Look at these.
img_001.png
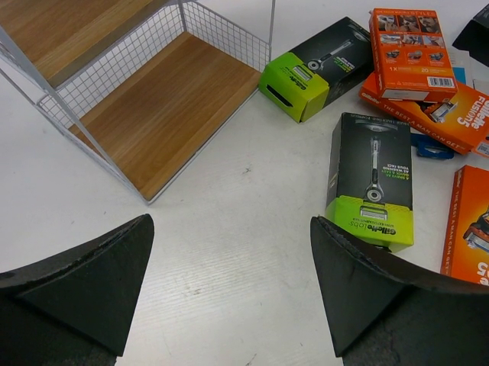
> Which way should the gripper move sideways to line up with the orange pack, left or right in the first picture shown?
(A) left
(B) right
B
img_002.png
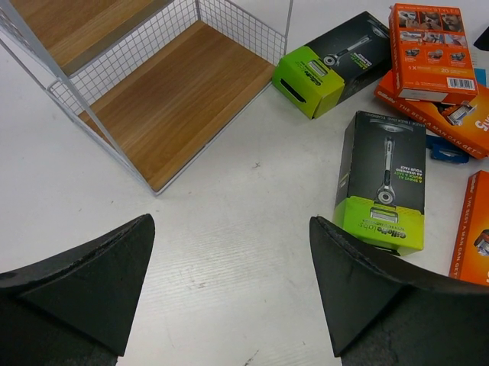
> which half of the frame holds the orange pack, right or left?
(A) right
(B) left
A
